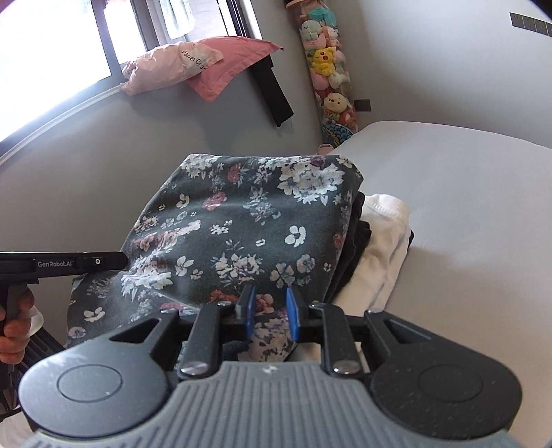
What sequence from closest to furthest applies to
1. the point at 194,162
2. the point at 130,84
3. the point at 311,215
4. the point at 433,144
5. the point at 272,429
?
the point at 272,429 → the point at 311,215 → the point at 194,162 → the point at 433,144 → the point at 130,84

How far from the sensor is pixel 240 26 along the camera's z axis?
119.0 centimetres

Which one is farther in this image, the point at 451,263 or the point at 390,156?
the point at 390,156

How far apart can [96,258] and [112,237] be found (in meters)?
0.936

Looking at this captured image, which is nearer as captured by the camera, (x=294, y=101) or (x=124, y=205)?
(x=124, y=205)

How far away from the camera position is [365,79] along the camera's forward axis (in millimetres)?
1456

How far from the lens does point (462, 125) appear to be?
1.162 meters

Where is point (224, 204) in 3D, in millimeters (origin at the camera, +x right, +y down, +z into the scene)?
(-43, -24, 219)

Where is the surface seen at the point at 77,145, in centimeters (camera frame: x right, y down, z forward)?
(-78.8, -35.0, 76.1)

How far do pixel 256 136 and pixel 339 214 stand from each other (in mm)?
1352

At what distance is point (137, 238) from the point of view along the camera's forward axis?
0.242 meters

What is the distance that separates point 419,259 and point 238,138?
1.215 meters

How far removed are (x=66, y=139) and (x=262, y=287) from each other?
3.534ft

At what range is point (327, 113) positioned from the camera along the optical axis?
1608 millimetres

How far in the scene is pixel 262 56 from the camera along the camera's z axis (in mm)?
1014

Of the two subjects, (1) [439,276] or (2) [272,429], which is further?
(1) [439,276]

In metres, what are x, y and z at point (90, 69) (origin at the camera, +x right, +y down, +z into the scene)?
(-0.836, -0.741, 0.761)

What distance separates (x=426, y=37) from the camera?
0.975 metres

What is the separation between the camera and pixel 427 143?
0.592 meters

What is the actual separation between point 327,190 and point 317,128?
5.698ft

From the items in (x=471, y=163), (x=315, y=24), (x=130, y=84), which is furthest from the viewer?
(x=315, y=24)

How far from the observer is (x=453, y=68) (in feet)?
3.243

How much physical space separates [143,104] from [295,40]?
1.128 meters
